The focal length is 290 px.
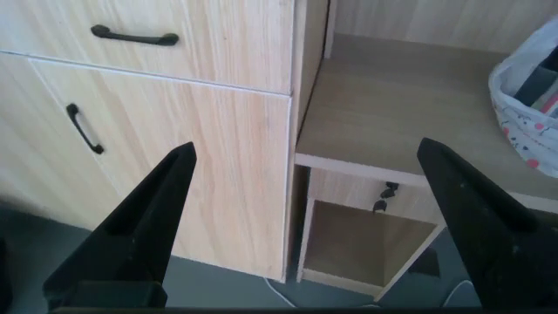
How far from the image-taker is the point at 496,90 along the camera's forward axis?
0.518 meters

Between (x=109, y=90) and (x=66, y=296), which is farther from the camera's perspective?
(x=109, y=90)

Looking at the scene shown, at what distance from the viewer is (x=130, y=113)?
1.876 ft

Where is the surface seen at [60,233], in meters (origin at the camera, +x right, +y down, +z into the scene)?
(-0.988, 0.313, 1.311)

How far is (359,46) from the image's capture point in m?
0.730

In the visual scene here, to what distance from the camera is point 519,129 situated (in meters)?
0.489

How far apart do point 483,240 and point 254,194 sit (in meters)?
0.571

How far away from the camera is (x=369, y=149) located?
507 millimetres

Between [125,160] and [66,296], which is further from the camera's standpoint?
[125,160]

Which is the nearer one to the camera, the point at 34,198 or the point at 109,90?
the point at 109,90

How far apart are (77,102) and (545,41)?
914mm

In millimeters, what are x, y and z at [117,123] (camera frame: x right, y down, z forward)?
(-340, -86, 608)

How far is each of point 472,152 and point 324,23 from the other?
1.248 feet

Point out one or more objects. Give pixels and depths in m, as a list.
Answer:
- bag (527,92): 0.530 m

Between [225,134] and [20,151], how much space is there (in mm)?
765

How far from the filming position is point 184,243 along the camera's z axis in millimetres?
1014

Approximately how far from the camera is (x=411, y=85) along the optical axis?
24.70 inches

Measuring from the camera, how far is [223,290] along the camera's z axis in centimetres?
102.6
